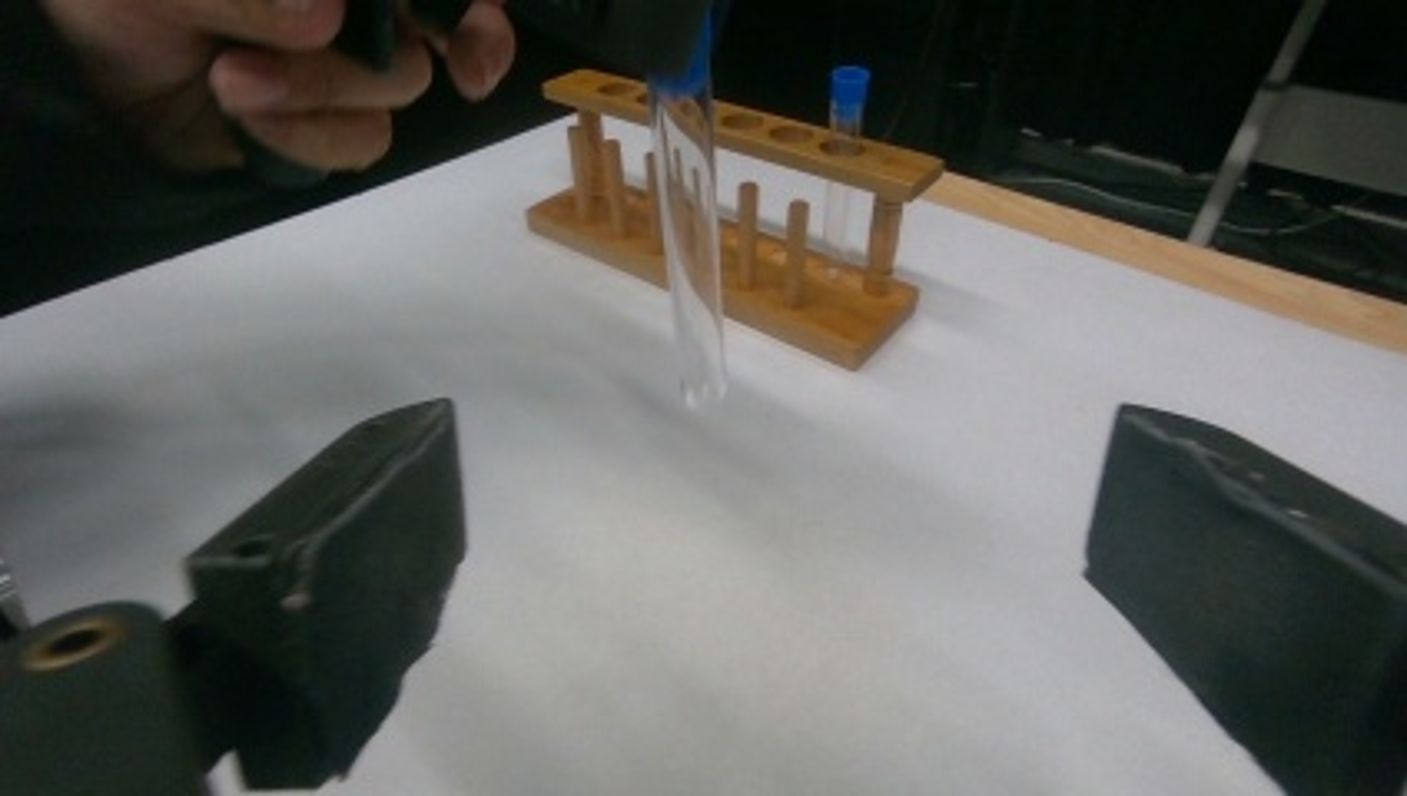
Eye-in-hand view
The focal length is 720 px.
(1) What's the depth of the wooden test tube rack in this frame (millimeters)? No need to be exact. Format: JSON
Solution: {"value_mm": 365}
